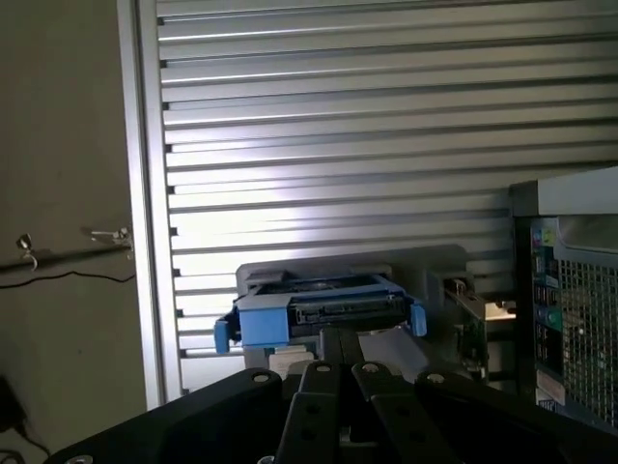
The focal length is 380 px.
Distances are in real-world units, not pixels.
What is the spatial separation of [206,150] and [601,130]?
0.375 metres

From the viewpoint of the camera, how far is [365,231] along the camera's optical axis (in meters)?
0.363

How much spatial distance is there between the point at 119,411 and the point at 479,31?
147.2 cm

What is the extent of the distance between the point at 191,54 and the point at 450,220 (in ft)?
0.967

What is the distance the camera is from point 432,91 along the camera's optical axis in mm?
358

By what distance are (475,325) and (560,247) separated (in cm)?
9.4

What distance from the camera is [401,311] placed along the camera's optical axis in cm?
21.1

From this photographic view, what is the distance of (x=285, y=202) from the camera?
36.3cm

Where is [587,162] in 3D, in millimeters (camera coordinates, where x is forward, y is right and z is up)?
(356, 264, 69)

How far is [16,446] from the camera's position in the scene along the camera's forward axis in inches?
52.40

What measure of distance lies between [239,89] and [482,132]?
0.768 ft

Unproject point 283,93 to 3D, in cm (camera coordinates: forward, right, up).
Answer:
(36.0, -2.4, 13.6)

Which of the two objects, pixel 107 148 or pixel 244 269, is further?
pixel 107 148

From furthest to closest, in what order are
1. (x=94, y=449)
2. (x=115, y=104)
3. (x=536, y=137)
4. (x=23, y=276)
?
(x=115, y=104), (x=23, y=276), (x=536, y=137), (x=94, y=449)

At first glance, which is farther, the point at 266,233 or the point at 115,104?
the point at 115,104

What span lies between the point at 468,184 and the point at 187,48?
0.980 ft

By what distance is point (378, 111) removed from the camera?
0.360 metres

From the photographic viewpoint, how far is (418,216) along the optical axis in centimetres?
36.2

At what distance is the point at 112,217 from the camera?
4.163ft

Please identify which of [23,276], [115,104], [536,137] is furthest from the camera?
[115,104]

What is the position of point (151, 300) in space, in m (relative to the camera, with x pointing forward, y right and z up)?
(0.368, -0.153, -0.062)

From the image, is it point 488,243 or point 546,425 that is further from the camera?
point 488,243

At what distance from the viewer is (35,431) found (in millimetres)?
1322
